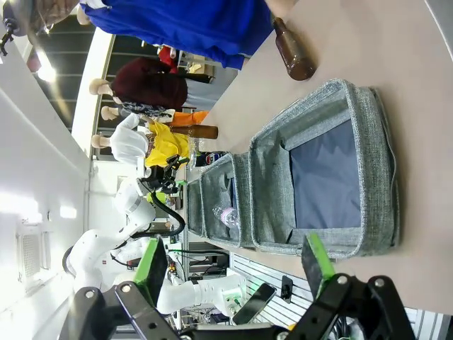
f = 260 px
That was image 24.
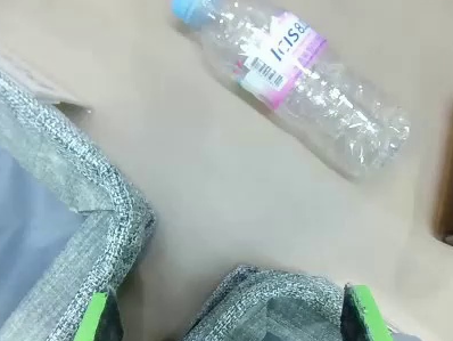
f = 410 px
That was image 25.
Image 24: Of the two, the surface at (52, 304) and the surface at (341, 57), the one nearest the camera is the surface at (341, 57).
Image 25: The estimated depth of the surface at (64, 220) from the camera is 23.7 cm.
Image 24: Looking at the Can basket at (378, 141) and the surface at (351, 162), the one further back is the surface at (351, 162).
